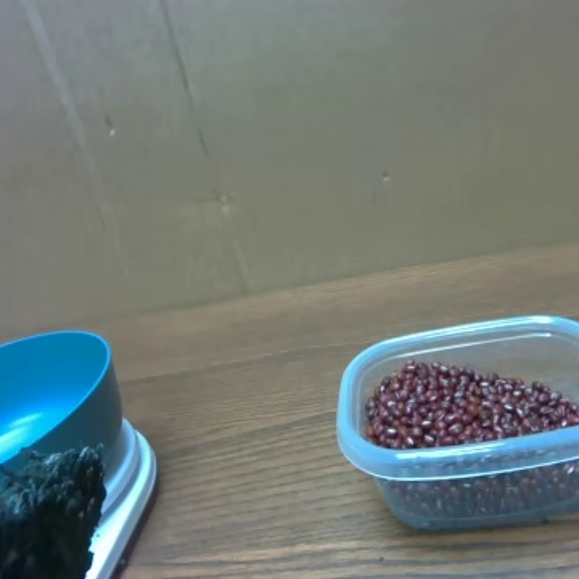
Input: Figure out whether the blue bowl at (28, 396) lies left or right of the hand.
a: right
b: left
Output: b
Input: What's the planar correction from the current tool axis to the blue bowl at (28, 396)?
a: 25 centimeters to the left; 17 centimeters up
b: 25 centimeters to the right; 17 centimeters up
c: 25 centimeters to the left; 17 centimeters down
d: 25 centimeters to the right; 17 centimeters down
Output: c
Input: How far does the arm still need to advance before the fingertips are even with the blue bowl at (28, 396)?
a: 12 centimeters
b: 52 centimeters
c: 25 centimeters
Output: c
